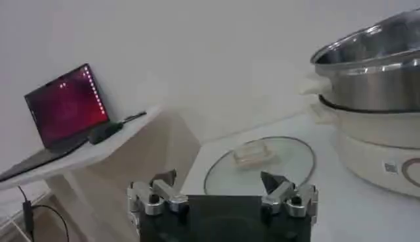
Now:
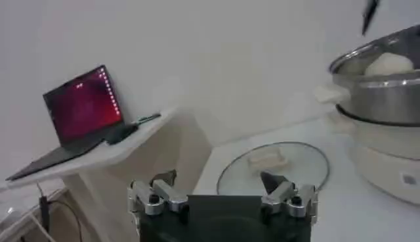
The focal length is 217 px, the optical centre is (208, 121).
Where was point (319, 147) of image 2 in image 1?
[306, 141]
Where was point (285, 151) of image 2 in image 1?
[272, 146]
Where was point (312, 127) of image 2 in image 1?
[299, 122]
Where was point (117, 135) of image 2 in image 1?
[101, 134]
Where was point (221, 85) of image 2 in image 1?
[207, 81]
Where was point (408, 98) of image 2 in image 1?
[386, 85]
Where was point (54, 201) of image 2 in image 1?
[39, 206]
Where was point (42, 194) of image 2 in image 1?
[25, 199]
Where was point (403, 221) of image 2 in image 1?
[385, 209]
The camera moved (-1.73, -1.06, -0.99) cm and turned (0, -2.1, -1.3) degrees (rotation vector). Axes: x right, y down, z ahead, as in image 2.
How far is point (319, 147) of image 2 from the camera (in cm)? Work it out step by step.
Match in image 1: (306, 141)
Lens distortion: small
Without the rotation = (306, 141) rotated by (0, 2.1, 1.3) degrees = (315, 144)
Parallax in x = 315 − 319 = -4 px, too small to triangulate
Depth ≈ 56.9 cm
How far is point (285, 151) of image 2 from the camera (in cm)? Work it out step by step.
Match in image 1: (272, 146)
Lens distortion: small
Without the rotation = (272, 146) rotated by (0, 2.1, 1.3) degrees = (280, 148)
Parallax in x = 280 − 285 = -5 px, too small to triangulate
Depth ≈ 61.2 cm
